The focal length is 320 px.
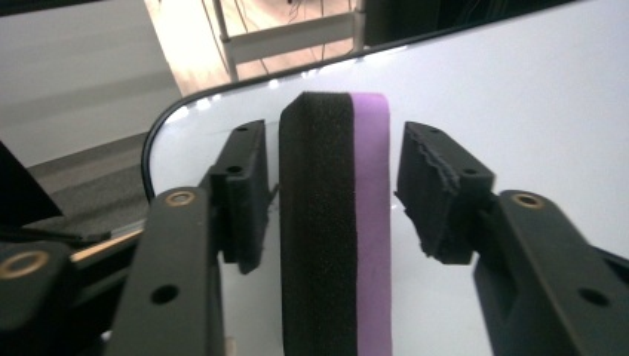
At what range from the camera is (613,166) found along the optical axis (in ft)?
0.662

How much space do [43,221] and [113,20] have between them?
83.3 cm

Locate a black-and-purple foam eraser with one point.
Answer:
[338, 223]

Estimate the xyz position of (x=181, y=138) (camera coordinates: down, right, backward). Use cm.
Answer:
(-1.6, -5.3, -12.9)

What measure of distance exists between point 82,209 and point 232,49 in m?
0.942

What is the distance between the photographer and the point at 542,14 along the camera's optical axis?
0.175 metres

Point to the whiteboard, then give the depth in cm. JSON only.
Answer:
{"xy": [533, 95], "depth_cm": 17.9}

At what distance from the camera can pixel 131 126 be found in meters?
1.525

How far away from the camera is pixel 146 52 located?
1.362 metres

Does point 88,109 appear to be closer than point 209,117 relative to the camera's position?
No

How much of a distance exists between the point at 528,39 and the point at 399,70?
0.270 ft

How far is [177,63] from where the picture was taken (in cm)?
148.5

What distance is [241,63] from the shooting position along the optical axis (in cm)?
156.9

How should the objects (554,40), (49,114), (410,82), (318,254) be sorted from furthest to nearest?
(49,114) → (554,40) → (410,82) → (318,254)

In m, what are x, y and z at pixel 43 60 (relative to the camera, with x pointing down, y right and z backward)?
(-0.454, -1.039, -1.226)

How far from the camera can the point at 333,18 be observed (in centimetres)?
160.4

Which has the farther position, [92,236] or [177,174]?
[92,236]

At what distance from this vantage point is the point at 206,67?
1.562 metres

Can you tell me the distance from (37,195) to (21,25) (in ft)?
2.070
